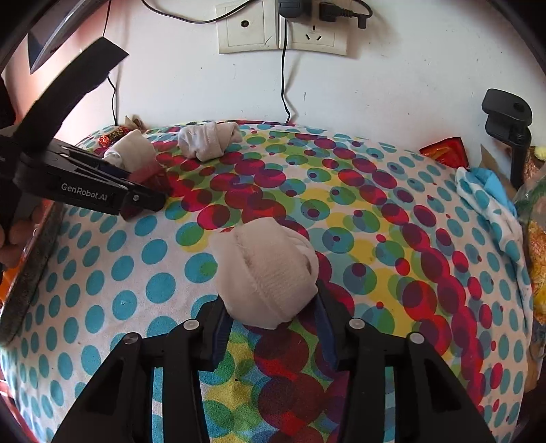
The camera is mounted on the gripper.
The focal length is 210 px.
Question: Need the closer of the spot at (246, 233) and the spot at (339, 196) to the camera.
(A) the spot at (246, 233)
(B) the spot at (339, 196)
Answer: (A) the spot at (246, 233)

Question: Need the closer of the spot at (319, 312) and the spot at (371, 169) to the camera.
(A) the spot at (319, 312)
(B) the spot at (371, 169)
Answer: (A) the spot at (319, 312)

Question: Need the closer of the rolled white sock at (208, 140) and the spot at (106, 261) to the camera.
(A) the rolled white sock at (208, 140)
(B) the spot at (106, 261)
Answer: (B) the spot at (106, 261)

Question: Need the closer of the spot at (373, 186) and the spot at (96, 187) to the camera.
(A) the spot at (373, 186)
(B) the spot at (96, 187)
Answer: (B) the spot at (96, 187)

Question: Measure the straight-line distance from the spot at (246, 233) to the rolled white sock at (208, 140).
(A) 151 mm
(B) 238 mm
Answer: (A) 151 mm

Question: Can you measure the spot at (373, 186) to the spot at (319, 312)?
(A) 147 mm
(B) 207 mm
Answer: (A) 147 mm

